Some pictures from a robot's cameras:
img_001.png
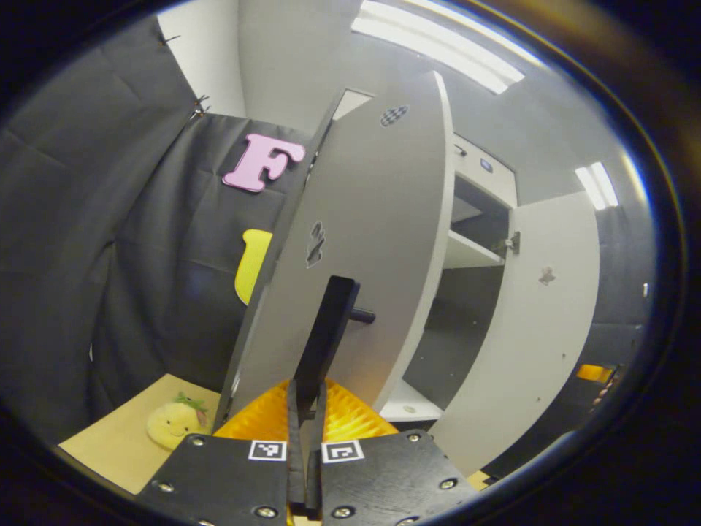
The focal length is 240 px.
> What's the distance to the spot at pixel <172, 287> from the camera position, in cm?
I'd estimate 62.5 centimetres.
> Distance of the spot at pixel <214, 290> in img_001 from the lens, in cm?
Roughly 67.3 centimetres from the viewpoint.
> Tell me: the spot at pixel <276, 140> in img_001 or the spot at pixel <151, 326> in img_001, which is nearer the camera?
Pretty sure it's the spot at pixel <151, 326> in img_001.
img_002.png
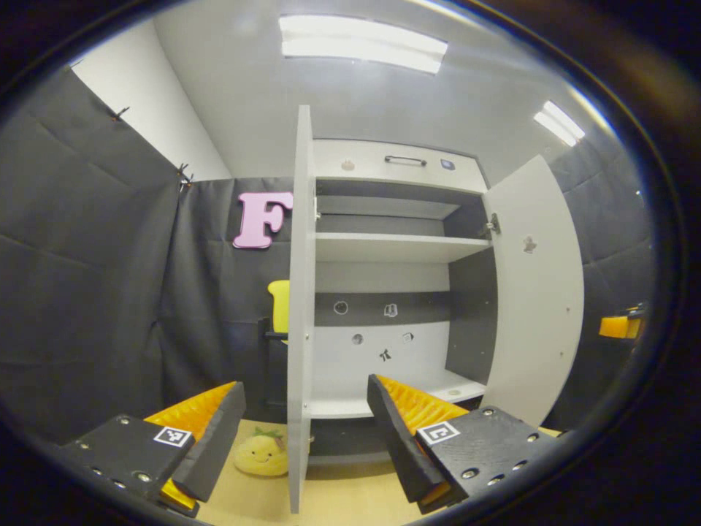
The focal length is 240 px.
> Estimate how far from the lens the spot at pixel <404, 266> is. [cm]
Its depth is about 74.6 centimetres.
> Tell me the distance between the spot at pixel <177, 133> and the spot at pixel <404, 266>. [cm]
About 185.9 centimetres apart.
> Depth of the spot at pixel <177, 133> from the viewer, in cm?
About 113.3 centimetres from the camera.
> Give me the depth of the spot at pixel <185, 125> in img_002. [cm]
About 119.9 centimetres from the camera.
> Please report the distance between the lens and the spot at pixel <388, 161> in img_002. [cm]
Estimated at 46.5 centimetres.
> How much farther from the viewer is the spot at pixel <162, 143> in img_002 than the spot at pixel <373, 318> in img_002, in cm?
Roughly 29.4 centimetres.
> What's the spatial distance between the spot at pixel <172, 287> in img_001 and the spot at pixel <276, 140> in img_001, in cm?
Around 76.9 centimetres, point to point.
